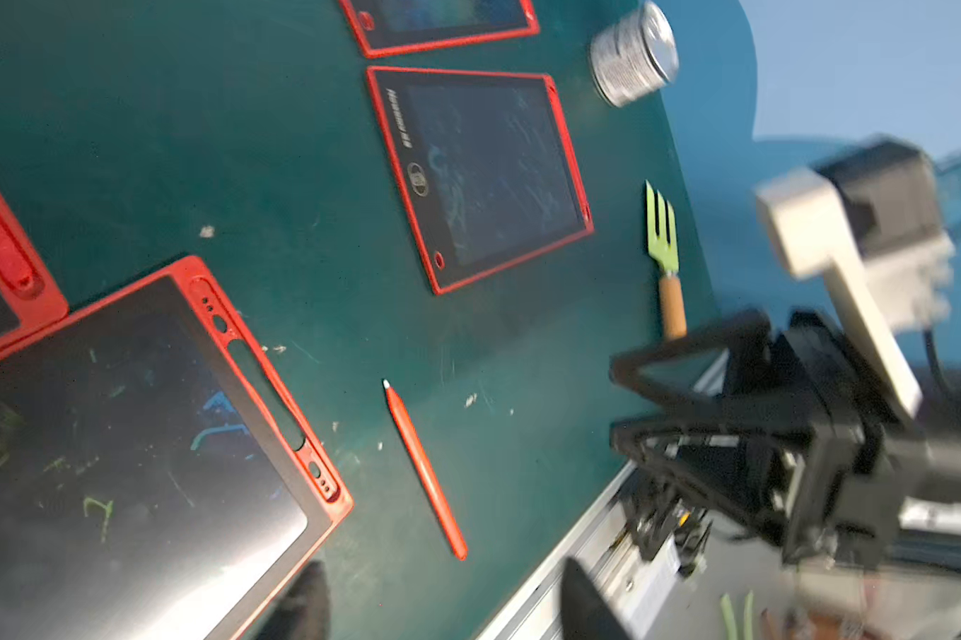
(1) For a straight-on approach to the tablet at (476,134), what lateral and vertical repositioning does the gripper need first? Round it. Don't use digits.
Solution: One inch to the right / one inch up
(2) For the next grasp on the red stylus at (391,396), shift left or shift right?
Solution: Left
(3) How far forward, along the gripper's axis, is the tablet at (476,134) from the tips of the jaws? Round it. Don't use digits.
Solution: Twelve inches
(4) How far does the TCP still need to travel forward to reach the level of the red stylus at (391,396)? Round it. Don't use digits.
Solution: Six inches
